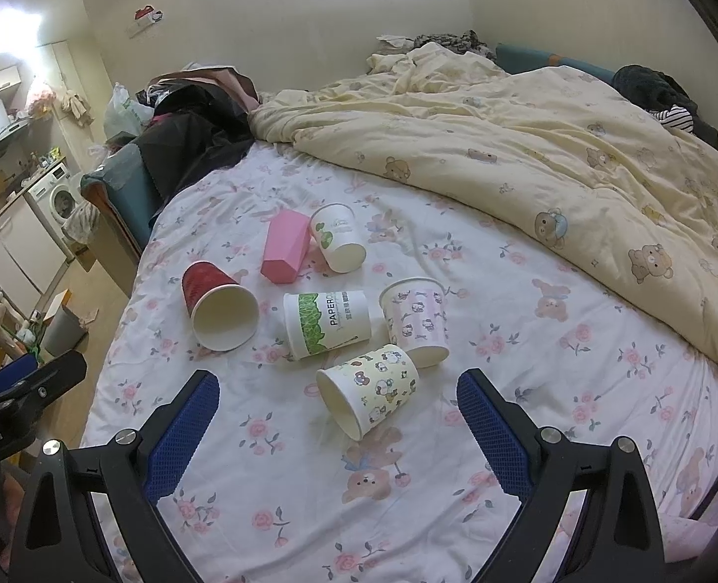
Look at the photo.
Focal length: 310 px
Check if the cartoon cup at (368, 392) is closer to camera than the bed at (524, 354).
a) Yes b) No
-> a
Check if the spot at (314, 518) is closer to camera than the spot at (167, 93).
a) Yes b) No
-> a
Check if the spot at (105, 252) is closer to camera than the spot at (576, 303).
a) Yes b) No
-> b
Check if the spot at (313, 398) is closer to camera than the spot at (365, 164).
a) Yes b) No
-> a
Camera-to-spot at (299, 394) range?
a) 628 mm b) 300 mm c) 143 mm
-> b
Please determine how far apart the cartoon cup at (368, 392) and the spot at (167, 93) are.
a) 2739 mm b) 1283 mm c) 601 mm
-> b
